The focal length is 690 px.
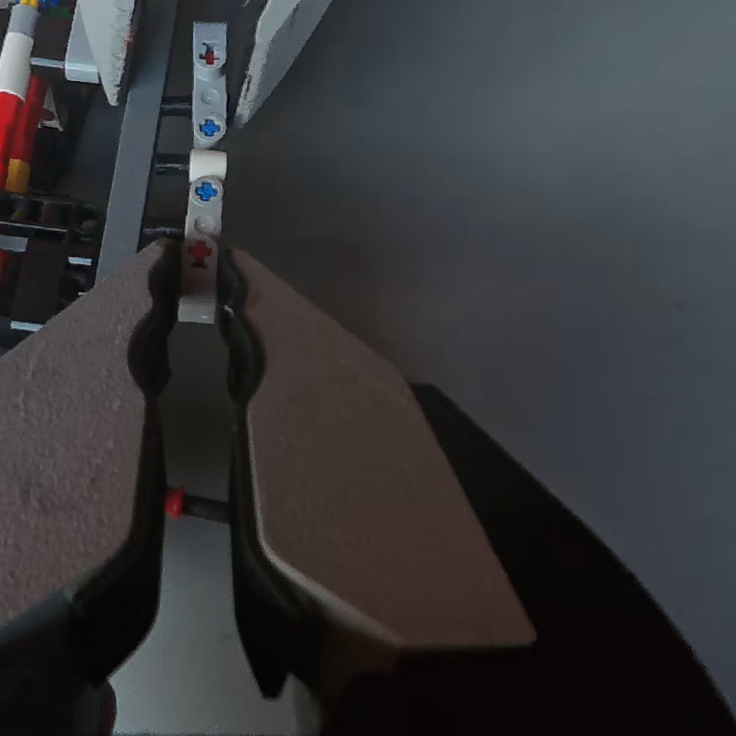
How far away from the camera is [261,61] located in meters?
0.144

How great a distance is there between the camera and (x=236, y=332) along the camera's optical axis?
105 mm

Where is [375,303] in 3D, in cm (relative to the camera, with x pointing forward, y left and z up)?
(19.2, 0.1, 1.8)

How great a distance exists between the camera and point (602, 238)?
0.669ft

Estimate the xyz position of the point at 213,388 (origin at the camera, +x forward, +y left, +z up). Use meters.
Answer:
(0.180, 0.043, -0.005)

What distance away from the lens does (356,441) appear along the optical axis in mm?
89

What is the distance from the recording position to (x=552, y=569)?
0.259 feet

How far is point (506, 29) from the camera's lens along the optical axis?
0.217 metres

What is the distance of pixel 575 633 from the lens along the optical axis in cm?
7.3

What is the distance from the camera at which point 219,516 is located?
0.485 feet

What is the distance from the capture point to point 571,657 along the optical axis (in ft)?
0.233
